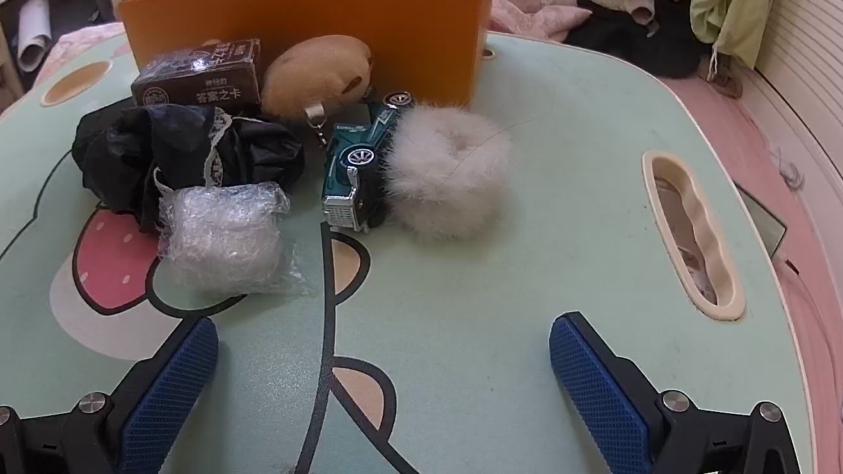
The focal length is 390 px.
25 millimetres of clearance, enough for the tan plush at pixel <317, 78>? no
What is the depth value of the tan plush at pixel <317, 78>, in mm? 154 millimetres
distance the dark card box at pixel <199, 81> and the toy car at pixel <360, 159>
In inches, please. 3.4 inches
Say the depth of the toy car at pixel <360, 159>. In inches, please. 5.5 inches
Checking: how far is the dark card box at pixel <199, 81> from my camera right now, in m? 0.157 metres
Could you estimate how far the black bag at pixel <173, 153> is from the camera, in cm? 13.2 centimetres
